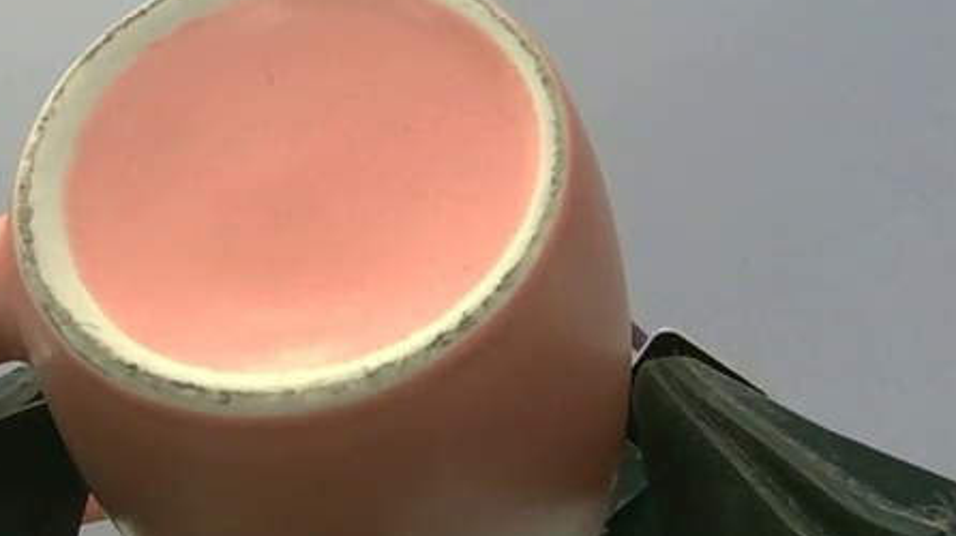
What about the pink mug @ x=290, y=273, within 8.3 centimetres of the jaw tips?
Yes

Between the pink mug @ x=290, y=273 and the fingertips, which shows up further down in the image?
The fingertips

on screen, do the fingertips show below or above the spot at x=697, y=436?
Above

